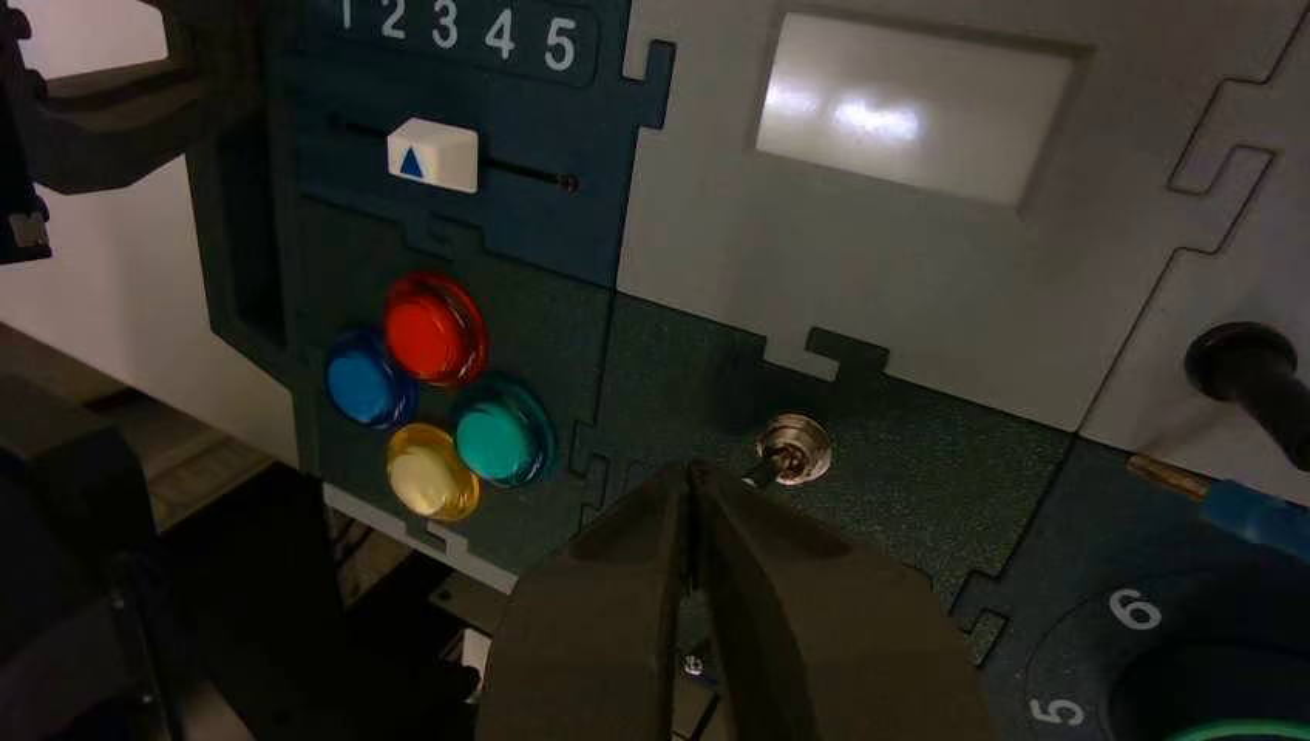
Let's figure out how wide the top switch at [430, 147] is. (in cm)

1.9 centimeters

